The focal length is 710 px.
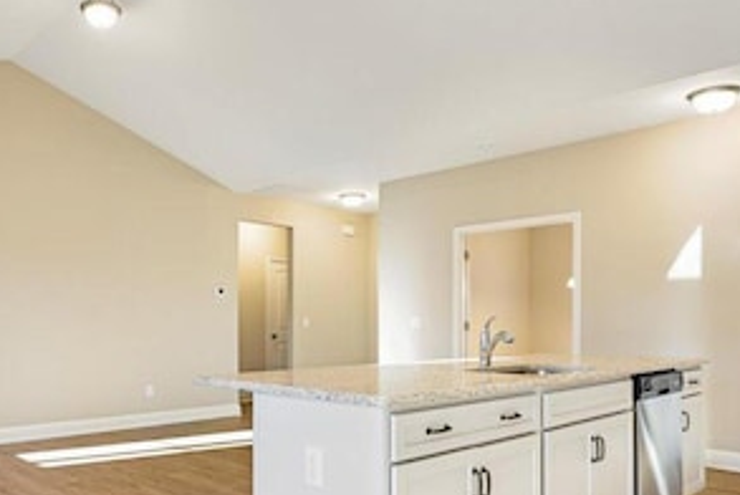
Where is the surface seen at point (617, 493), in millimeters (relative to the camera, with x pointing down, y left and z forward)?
(1160, -1144, 3300)

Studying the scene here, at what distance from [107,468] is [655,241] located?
4.59 metres

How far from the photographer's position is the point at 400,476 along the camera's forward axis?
6.91 ft

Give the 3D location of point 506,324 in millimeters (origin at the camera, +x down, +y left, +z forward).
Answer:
(900, -1506, 8072)

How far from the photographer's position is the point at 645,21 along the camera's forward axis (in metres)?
4.26

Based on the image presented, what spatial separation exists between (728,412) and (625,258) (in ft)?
4.55

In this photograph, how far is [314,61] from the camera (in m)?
5.41

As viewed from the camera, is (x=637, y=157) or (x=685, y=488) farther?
(x=637, y=157)

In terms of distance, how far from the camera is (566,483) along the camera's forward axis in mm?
2921

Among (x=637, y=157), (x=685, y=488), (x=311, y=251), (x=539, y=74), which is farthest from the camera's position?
(x=311, y=251)

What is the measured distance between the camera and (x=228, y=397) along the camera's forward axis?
8023mm

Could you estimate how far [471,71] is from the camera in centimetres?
507

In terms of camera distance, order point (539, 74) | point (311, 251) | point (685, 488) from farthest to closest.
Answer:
point (311, 251) → point (539, 74) → point (685, 488)

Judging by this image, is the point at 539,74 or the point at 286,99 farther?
the point at 286,99

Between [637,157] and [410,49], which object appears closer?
[410,49]

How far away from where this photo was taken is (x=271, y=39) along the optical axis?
5293 millimetres

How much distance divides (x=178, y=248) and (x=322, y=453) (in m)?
5.70

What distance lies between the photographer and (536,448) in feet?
8.95

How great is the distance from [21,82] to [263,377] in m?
5.34

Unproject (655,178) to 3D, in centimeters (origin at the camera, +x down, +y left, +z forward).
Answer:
(-50, -218, 579)

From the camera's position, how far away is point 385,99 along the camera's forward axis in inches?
222

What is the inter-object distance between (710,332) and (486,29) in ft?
9.16

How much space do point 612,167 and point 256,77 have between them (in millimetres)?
2967
